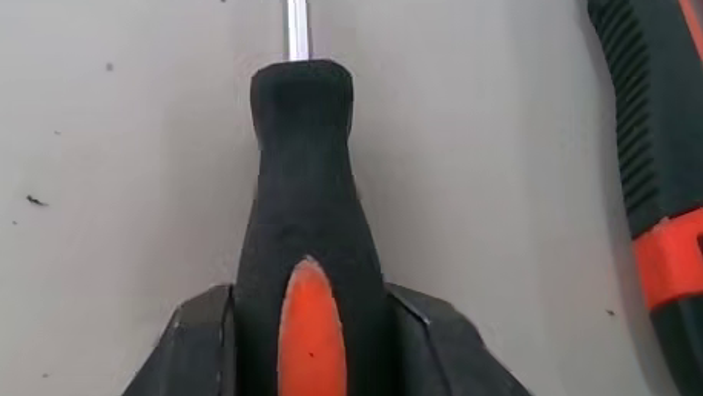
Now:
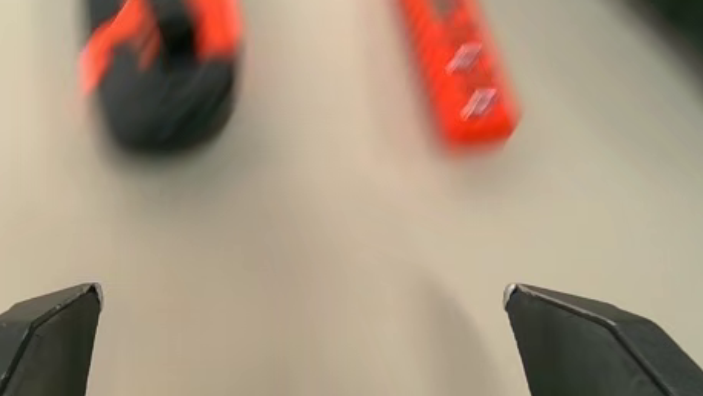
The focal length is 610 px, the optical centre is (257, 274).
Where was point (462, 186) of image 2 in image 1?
out of view
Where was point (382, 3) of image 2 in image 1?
out of view
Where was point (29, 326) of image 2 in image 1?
on the gripper
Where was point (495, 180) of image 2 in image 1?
out of view
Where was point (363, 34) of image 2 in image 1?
out of view
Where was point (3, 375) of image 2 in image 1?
on the gripper
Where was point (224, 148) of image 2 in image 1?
out of view
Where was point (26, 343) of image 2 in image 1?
on the gripper
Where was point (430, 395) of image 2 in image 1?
out of view
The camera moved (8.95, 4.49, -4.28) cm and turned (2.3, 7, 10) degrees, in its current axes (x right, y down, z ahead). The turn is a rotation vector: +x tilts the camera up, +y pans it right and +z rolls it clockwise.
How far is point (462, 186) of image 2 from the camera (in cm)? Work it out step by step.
Match in image 1: out of view, so can't triangulate
Depth by eye: about 14.6 cm
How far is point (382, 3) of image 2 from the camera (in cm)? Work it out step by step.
Match in image 1: out of view, so can't triangulate
Depth by eye: about 16.4 cm
